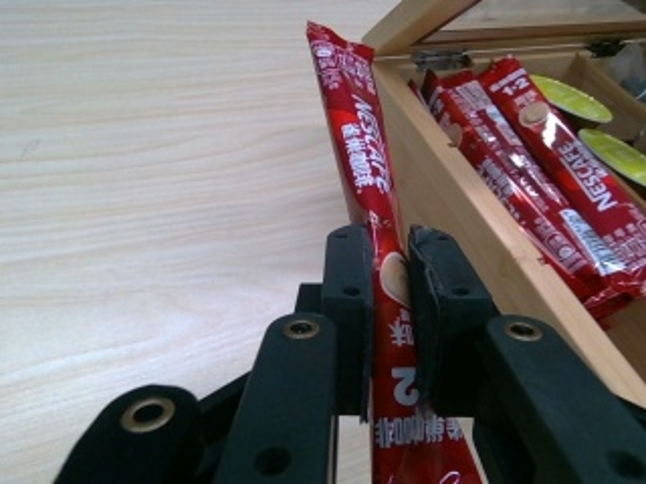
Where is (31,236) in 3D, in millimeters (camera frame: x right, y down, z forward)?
(-153, -3, 240)

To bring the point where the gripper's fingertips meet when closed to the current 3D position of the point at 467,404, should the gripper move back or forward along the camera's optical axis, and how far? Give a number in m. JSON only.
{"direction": "back", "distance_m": 0.036}

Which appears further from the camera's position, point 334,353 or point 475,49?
point 475,49

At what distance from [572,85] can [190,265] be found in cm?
26.9

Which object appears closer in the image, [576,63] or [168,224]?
[168,224]

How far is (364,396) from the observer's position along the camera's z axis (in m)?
0.080

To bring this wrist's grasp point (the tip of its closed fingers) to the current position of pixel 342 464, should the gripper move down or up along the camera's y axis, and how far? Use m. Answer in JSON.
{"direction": "down", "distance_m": 0.084}

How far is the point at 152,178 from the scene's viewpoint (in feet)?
0.902

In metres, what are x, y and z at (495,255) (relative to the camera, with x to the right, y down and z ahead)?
(0.069, 0.005, 0.171)

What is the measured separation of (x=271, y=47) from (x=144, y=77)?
0.113 metres

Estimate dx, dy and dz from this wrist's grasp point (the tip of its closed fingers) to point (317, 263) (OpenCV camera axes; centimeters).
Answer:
(-1.9, 0.4, 13.1)

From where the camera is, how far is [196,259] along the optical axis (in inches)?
9.43

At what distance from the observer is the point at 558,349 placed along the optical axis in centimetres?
6.4

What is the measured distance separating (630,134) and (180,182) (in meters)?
0.275

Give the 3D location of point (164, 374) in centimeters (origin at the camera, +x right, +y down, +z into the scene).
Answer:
(-7.0, 5.9, 19.8)

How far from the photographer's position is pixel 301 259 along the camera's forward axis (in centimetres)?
24.5

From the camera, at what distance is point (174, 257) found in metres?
0.239

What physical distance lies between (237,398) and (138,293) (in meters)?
0.172

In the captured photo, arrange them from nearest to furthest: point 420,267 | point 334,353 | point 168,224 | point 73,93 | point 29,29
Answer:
point 334,353 → point 420,267 → point 168,224 → point 73,93 → point 29,29

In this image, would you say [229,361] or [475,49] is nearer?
[229,361]

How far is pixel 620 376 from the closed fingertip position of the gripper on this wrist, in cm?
8.0

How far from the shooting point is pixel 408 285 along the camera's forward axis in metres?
0.093

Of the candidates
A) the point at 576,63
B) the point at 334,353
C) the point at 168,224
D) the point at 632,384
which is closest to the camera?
the point at 334,353

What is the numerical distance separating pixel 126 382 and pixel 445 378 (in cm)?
16.4

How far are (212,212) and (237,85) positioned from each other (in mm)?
137

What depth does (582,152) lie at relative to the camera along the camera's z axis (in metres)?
0.202

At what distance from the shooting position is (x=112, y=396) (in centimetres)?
19.0
